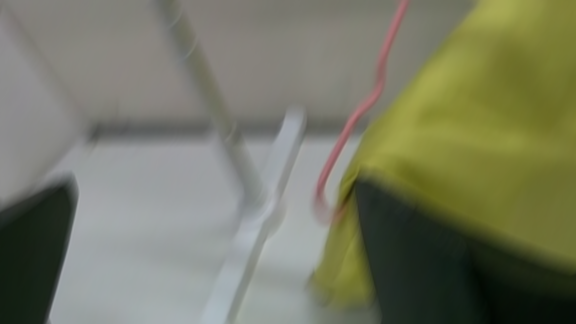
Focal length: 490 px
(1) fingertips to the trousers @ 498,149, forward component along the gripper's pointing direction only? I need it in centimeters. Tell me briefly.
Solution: Roughly 8.1 cm ahead of the tips.
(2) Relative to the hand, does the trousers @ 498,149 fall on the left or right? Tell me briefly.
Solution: Right.
